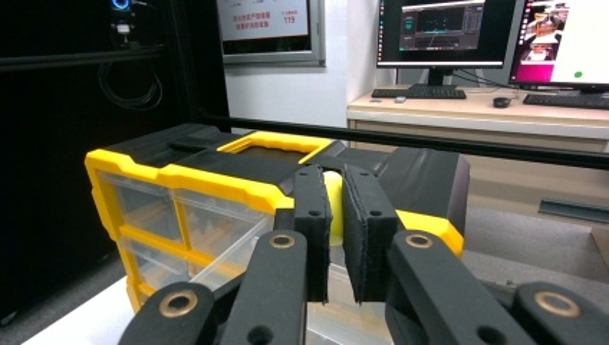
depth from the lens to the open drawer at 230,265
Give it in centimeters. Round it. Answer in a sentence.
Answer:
From where the picture was taken, the open drawer at 230,265 is about 21 cm away.
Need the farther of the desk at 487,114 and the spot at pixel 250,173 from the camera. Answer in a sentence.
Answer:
Given the desk at 487,114 and the spot at pixel 250,173, the farther one from the lens is the desk at 487,114.
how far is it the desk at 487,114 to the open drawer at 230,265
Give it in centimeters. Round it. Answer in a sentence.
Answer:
The Euclidean distance from the desk at 487,114 to the open drawer at 230,265 measures 126 cm.
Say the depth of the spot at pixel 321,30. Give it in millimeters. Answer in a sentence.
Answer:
Relative to the camera, the spot at pixel 321,30 sits at a depth of 1317 mm.
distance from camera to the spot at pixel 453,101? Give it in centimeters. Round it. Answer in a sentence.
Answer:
Seen from the camera, the spot at pixel 453,101 lies at a depth of 139 cm.
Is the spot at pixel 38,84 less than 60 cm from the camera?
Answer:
No.
